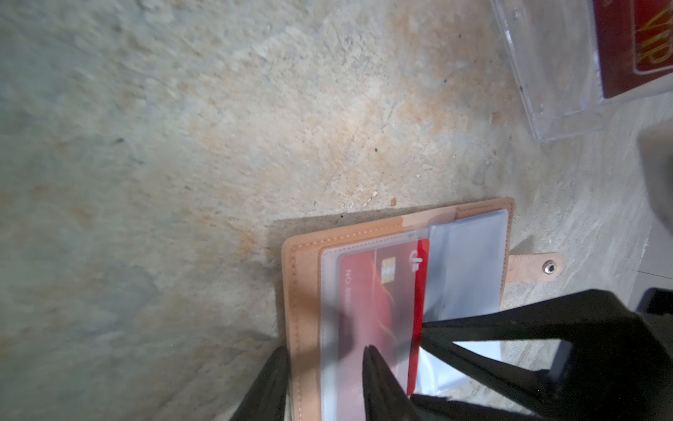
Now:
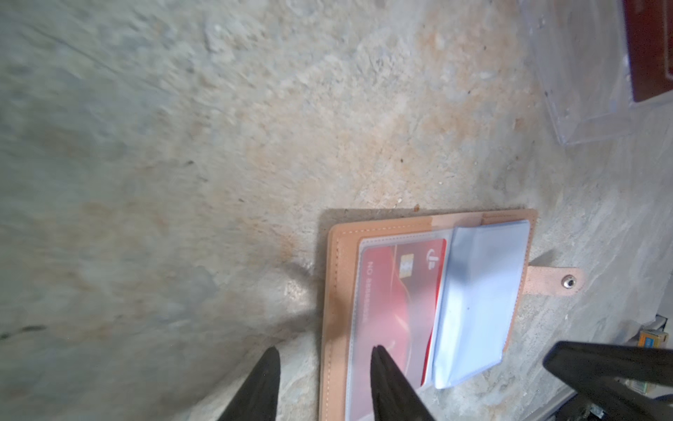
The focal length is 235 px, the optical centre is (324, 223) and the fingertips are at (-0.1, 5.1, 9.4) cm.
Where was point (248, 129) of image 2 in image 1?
[195, 104]
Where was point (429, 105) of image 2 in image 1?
[403, 91]
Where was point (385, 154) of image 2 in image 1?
[357, 142]
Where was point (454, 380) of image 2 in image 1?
[440, 384]
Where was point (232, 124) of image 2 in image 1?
[174, 97]
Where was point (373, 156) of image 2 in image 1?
[344, 143]
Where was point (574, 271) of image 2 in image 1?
[554, 255]
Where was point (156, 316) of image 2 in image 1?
[79, 328]
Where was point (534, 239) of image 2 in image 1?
[514, 235]
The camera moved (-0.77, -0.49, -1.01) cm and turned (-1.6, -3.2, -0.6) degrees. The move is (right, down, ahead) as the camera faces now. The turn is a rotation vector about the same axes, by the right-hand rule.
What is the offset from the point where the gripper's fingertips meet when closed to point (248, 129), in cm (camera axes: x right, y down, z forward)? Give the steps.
Same point in image 1: (195, 104)
Lens distortion: small
Corrected for the turn = (195, 104) rotated by (1.6, 3.2, 0.6) degrees = (211, 98)
Disparity in x = 211 − 248 = -37 px
Pixels from centre = 211 − 324 = -113 px
Depth = (focal length × move right − pixels from centre × move ahead) / disparity = (235 × (-0.77) − (-113) × (-1.01)) / (-37) = (-180.95 − 114.13) / (-37) = -295.08 / (-37) = 8.0 cm
Right of the camera ≈ -2.6 cm
Down from the camera ≈ -3.0 cm
Offset = (right, down, depth) − fingertips = (-2.6, -3.0, 8.0) − (-0.1, 5.1, 9.4) = (-2.5, -8.1, -1.4) cm
Would the fingertips close on that exact spot? no
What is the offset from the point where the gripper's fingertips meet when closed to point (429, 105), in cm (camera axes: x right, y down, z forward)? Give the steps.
Same point in image 1: (403, 91)
Lens distortion: small
Corrected for the turn = (403, 91) rotated by (1.6, 3.2, 0.6) degrees = (421, 80)
Disparity in y = 80 − 105 = -25 px
Pixels from centre = 80 − 223 = -143 px
Depth = (focal length × move down − pixels from centre × move ahead) / disparity = (235 × (-0.49) − (-143) × (-1.01)) / (-25) = (-115.15 − 144.43) / (-25) = -259.58 / (-25) = 10.4 cm
Right of the camera ≈ 4.6 cm
Down from the camera ≈ -4.9 cm
Offset = (right, down, depth) − fingertips = (4.6, -4.9, 10.4) − (-0.1, 5.1, 9.4) = (4.7, -10.0, 1.0) cm
Would the fingertips close on that exact spot? no
